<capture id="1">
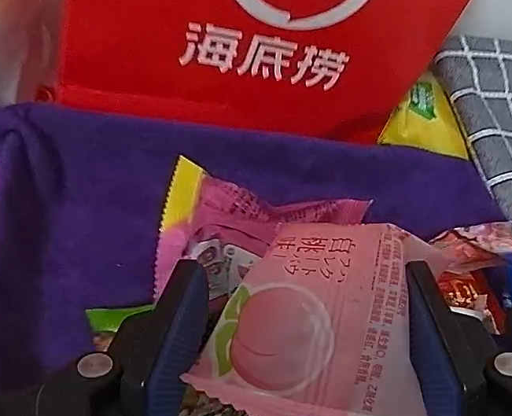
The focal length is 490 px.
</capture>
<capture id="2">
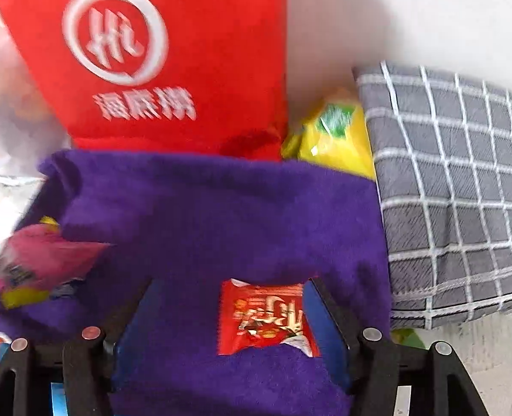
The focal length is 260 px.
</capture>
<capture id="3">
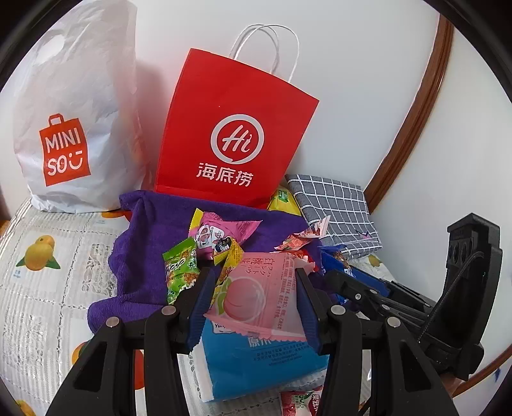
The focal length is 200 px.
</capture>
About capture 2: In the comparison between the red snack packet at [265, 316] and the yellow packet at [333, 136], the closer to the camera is the red snack packet.
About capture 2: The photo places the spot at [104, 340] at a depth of 0.06 metres.
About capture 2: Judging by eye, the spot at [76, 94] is 0.18 metres from the camera.
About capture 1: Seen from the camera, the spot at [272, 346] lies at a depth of 0.10 metres.
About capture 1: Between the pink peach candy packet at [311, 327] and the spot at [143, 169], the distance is 0.20 metres.
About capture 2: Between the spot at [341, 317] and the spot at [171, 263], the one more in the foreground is the spot at [341, 317].
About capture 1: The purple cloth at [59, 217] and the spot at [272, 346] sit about 0.19 metres from each other.
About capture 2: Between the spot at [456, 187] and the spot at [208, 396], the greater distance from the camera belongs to the spot at [456, 187].
